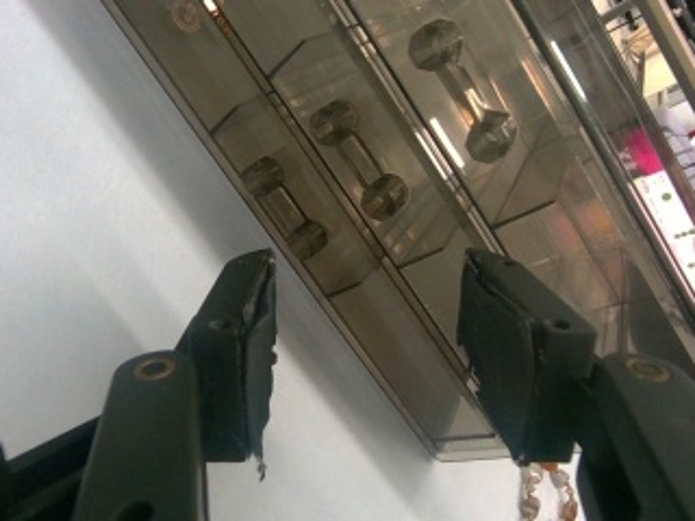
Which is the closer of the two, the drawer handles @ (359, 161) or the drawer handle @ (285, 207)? drawer handles
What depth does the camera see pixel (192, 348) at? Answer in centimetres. 7.2
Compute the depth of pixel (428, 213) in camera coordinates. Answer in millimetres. 138
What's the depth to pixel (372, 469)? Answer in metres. 0.169
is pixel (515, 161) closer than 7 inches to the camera yes
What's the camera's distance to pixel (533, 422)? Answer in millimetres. 74
